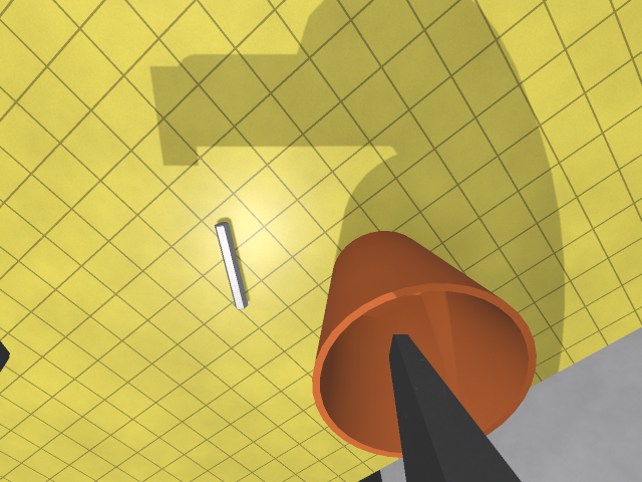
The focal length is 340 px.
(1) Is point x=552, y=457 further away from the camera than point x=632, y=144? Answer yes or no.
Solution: Yes
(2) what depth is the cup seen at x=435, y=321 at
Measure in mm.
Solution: Approx. 192 millimetres
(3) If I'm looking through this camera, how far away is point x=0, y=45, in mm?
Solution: Approx. 158 millimetres
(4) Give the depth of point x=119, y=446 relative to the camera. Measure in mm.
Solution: Approx. 260 millimetres
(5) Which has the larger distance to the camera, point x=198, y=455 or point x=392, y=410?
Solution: Point x=198, y=455
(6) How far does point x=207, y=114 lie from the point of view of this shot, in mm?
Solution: Approx. 173 millimetres
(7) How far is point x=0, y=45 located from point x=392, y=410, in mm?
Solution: Approx. 254 millimetres
